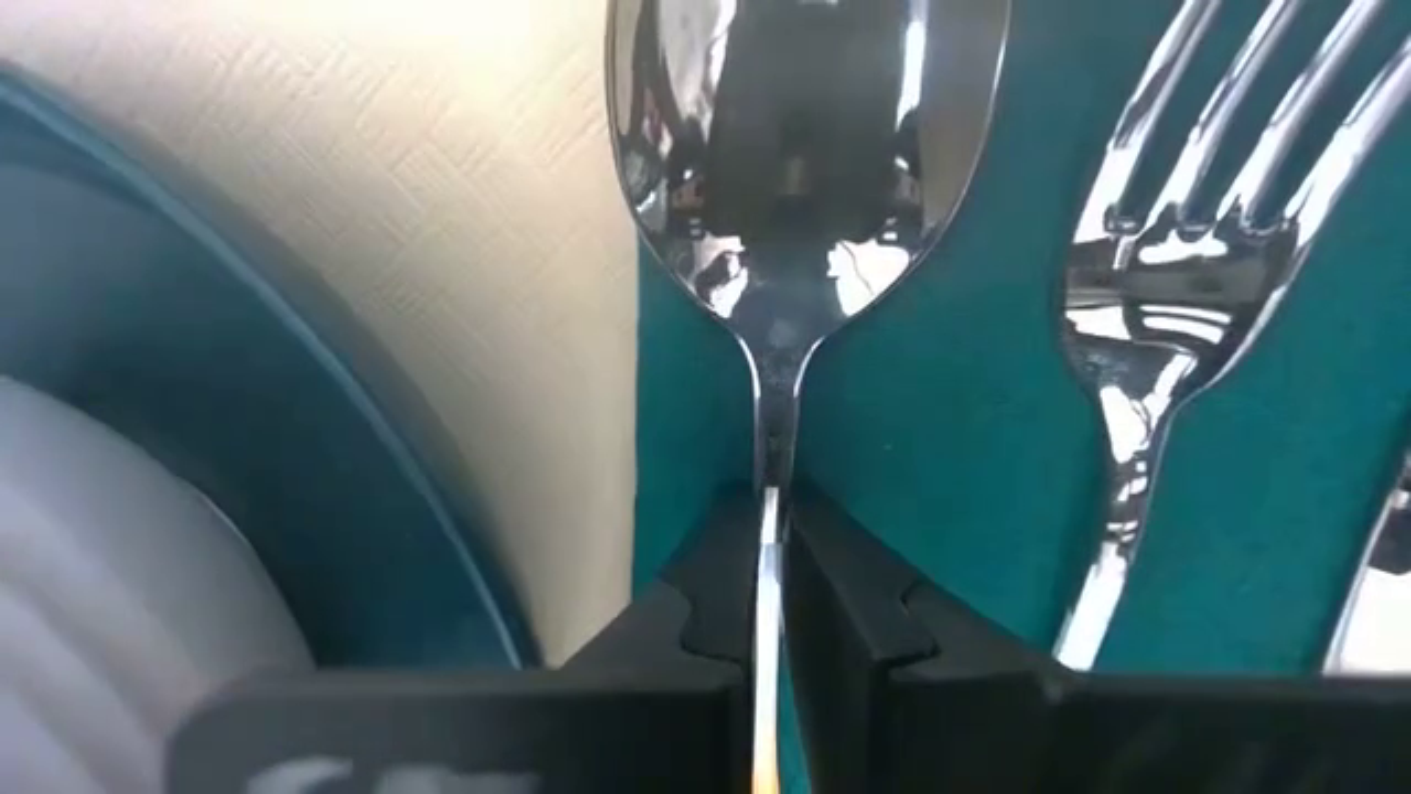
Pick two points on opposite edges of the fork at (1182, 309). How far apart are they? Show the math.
Actual span ≈ 2.5 cm
Opposite edges: (1070, 248), (1250, 347)
Span in pixels = √((1250 − 1070)² + (347 − 248)²) = 205 px
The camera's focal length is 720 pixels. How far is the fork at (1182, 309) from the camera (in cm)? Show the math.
Depth = focal length × actual span / span in pixels = 720 × 2.5 / 205 = 8.8 cm
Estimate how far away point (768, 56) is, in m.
0.082
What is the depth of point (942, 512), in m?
0.101
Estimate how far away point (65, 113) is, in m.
0.098
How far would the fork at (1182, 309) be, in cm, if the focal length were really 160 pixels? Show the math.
Depth = focal length × actual span / span in pixels = 160 × 2.5 / 205 = 2.0 cm
